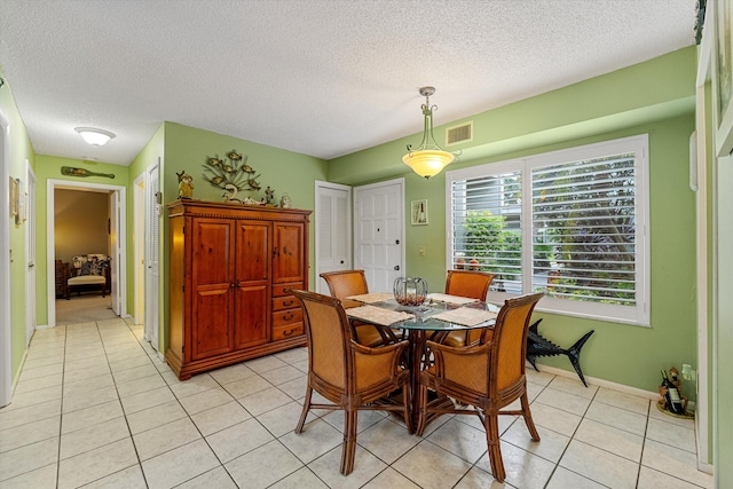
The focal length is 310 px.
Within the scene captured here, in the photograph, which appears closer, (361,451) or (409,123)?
(361,451)

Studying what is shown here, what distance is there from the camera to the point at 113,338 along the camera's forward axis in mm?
4090

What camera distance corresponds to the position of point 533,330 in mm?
3096

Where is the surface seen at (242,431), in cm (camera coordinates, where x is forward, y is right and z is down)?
(211, -84, 126)

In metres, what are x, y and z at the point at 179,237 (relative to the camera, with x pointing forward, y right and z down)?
(2.99, -1.79, -0.07)

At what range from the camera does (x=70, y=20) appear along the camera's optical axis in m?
1.77

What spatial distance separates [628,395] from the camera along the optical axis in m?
2.59

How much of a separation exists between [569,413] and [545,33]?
2.62 metres

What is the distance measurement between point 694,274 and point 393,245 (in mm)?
2967

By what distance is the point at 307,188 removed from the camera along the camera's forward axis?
14.9 feet

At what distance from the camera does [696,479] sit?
166cm

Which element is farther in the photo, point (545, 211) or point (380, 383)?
point (545, 211)

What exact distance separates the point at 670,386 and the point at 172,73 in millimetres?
4412

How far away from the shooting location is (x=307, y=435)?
2.05m

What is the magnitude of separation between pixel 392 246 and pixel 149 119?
316 centimetres

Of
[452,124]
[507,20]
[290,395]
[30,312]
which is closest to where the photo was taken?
[507,20]

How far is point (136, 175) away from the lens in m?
4.58

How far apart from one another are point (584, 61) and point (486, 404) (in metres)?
2.40

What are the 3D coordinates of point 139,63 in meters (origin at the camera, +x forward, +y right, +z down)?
(2.21, -1.61, -1.28)

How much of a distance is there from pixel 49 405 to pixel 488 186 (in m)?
4.38

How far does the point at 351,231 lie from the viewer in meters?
5.04

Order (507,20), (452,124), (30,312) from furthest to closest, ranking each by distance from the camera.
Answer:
(30,312) > (452,124) > (507,20)
